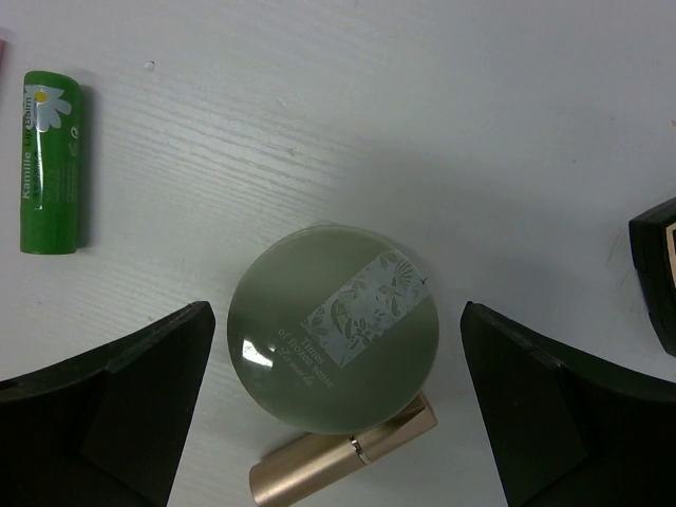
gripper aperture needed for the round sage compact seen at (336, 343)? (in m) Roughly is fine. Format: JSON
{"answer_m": 0.07}
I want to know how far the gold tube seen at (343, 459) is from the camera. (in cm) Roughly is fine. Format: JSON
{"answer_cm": 16}
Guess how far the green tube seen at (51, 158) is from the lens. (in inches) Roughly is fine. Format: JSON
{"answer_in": 6}
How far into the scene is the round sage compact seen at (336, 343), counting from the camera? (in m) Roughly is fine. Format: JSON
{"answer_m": 0.15}
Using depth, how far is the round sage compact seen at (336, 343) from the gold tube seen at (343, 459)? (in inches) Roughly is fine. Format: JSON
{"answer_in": 2}
